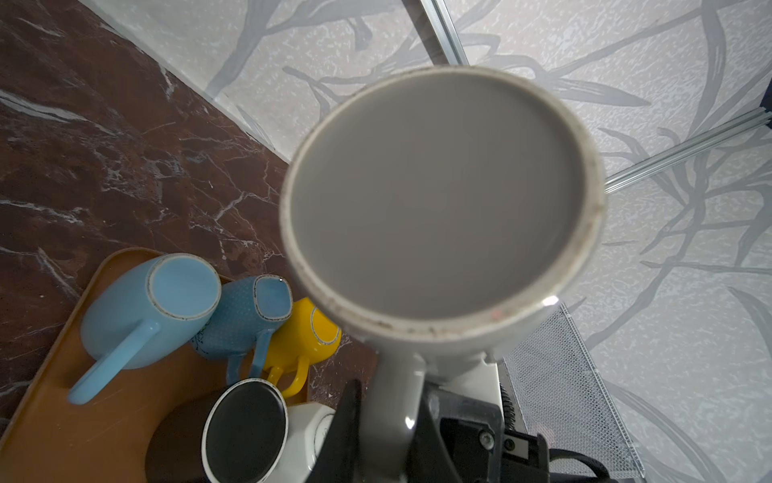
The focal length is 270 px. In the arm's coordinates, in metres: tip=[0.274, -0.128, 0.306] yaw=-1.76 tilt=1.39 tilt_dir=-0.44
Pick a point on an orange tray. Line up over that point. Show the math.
Orange tray: pixel (62, 441)
Spot straight below the gripper: (79, 481)
Gap right in the image ≈ -0.024 m
Gap up in the image ≈ 0.021 m
Image right, in the arm's axes = (cos(yaw), sin(yaw)) = (cos(-1.76), sin(-1.76)) = (-0.188, -0.982)
Image up, in the arm's axes = (-sin(yaw), cos(yaw)) = (0.982, -0.188)
Move = gap right · image right + gap up · image up = -0.024 · (-0.188, -0.982) + 0.021 · (0.982, -0.188) = (0.025, 0.020) m
Goal = tip + move = (0.274, -0.128) + (0.025, 0.020) = (0.299, -0.108) m
Length of the move = √(0.025² + 0.020²) = 0.032 m
Lined up before the move (within 0.02 m)? 0.032 ≥ 0.02, so no
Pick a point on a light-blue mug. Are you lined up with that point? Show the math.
Light-blue mug: pixel (151, 310)
Spot straight below the gripper: (79, 481)
Gap right in the image ≈ -0.040 m (as if seen from straight overhead; perspective puts the point's pixel right of the landing spot)
Gap up in the image ≈ 0.085 m
Image right, in the arm's axes = (cos(yaw), sin(yaw)) = (cos(-1.76), sin(-1.76)) = (-0.188, -0.982)
Image up, in the arm's axes = (-sin(yaw), cos(yaw)) = (0.982, -0.188)
Move = gap right · image right + gap up · image up = -0.040 · (-0.188, -0.982) + 0.085 · (0.982, -0.188) = (0.091, 0.023) m
Goal = tip + move = (0.274, -0.128) + (0.091, 0.023) = (0.365, -0.105) m
Length of the move = √(0.091² + 0.023²) = 0.094 m
Lined up (within 0.02 m)? 0.094 ≥ 0.02, so no
